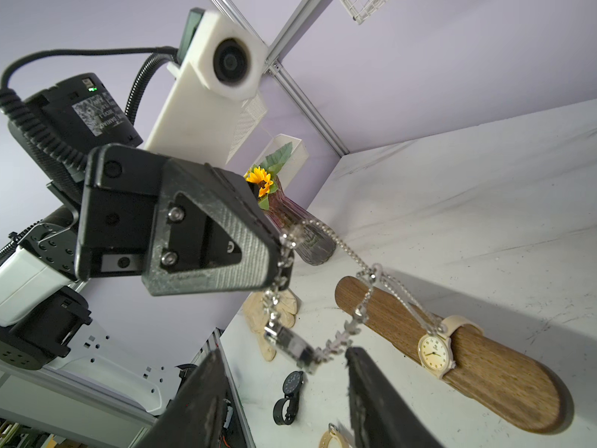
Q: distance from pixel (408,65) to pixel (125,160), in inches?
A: 24.0
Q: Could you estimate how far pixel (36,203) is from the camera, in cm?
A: 56.9
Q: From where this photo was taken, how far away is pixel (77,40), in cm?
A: 56.7
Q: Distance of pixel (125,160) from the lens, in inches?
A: 4.4
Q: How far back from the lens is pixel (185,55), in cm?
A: 12.9
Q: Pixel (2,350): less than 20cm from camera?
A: no
